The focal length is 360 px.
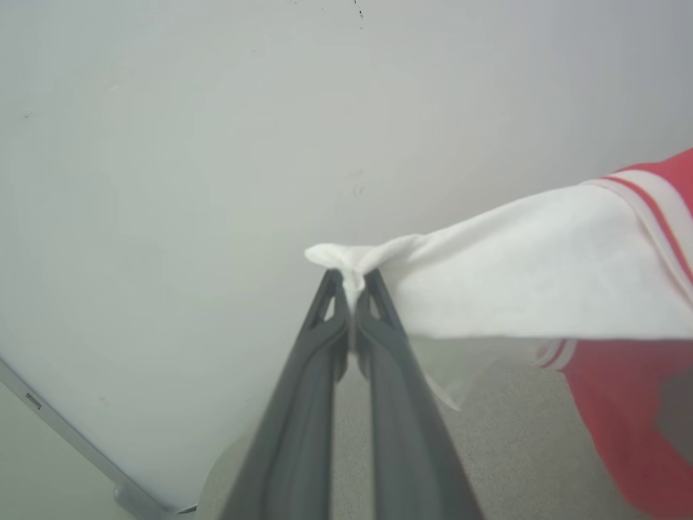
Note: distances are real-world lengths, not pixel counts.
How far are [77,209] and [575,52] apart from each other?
0.836m

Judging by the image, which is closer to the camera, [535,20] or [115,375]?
[535,20]

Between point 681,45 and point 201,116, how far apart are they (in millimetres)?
808

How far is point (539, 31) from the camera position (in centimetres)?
51.5

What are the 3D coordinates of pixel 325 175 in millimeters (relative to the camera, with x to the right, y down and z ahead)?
(-34, -138, 573)

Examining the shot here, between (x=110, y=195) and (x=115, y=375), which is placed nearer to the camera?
(x=110, y=195)

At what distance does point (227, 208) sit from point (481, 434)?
1.596 feet

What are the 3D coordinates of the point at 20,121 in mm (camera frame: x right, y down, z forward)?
(-474, -201, 503)

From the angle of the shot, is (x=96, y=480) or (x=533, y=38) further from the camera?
(x=96, y=480)

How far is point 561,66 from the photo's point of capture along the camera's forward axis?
0.538m

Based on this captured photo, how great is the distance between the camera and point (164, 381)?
69.4 cm

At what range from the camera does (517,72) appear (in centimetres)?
53.6

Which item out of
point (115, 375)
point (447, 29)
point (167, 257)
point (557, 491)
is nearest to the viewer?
point (557, 491)

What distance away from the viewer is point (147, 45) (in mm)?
482

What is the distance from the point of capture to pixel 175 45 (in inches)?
19.11

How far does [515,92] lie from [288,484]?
64.6 cm

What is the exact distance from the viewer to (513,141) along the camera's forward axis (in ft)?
1.892

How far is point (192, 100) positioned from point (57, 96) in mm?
188

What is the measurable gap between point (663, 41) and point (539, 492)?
720 mm

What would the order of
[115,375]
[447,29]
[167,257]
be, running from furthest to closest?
[115,375] > [167,257] > [447,29]

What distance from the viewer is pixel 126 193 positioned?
1.829 feet

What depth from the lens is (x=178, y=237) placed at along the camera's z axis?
59.1cm

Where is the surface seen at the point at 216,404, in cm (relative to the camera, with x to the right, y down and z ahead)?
(-26.1, 29.0, 72.6)
